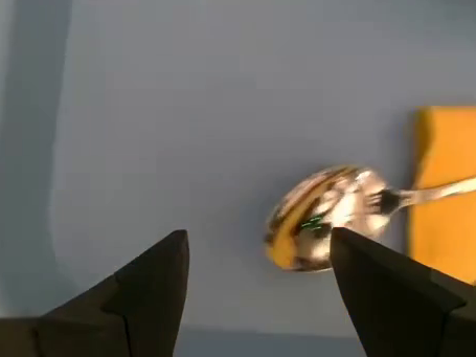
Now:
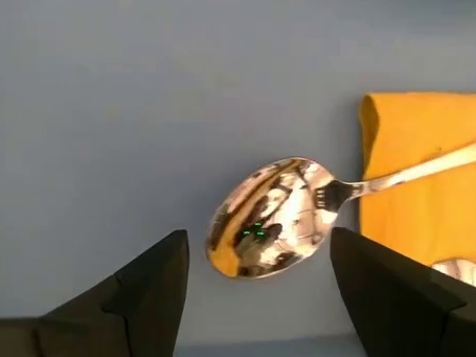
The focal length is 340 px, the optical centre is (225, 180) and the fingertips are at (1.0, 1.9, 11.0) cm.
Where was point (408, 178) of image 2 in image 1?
[463, 190]
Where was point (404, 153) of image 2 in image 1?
[459, 165]
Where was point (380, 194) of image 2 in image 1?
[433, 203]
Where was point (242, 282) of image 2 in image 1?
[295, 275]
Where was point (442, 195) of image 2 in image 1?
out of view
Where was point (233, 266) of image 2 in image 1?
[288, 259]
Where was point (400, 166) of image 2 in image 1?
[454, 178]
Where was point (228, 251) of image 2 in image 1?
[284, 245]
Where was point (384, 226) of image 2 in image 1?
[436, 235]
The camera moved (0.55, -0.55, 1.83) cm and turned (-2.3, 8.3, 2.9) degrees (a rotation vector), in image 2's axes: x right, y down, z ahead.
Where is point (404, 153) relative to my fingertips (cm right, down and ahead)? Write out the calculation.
In image 1: (459, 165)
Lens distortion: small, but the parallax is too slight for a reliable depth
Depth by eye ≈ 15.7 cm
Right of the camera = (x − centre x) × depth / focal length = (404 − 225) × 15.7 / 340 = 8.3 cm
Down from the camera = (y − centre y) × depth / focal length = (153 − 180) × 15.7 / 340 = -1.2 cm
From the fingertips = (right, down, depth) − fingertips = (8.3, -1.2, 15.7) − (1.0, 1.9, 11.0) = (7.3, -3.1, 4.7) cm
Between the fingers? no
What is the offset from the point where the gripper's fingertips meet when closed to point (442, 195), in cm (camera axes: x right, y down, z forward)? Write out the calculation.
In image 1: out of view, so can't triangulate
Depth by eye ≈ 16.3 cm
Right of the camera = (x − centre x) × depth / focal length = (442 − 225) × 16.3 / 340 = 10.4 cm
Down from the camera = (y − centre y) × depth / focal length = (195 − 180) × 16.3 / 340 = 0.7 cm
From the fingertips = (right, down, depth) − fingertips = (10.4, 0.7, 16.3) − (1.0, 1.9, 11.0) = (9.4, -1.2, 5.3) cm
Between the fingers? no
